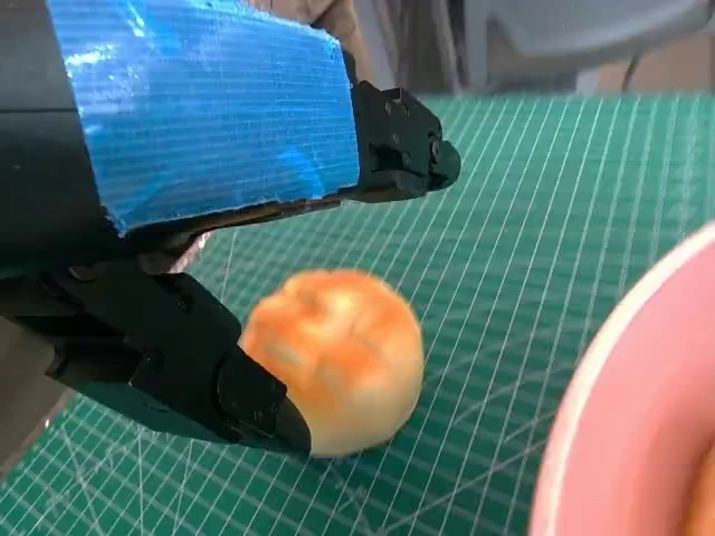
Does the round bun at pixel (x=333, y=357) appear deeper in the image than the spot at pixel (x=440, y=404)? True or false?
false
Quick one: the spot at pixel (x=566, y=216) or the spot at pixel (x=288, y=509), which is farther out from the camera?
spot at pixel (x=566, y=216)
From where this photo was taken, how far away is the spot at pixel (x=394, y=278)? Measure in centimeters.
22.4
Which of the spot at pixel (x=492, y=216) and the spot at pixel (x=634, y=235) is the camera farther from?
spot at pixel (x=492, y=216)
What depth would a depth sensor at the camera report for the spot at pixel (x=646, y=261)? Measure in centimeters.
18.8
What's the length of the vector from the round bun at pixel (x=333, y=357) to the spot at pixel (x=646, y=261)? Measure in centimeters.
14.3
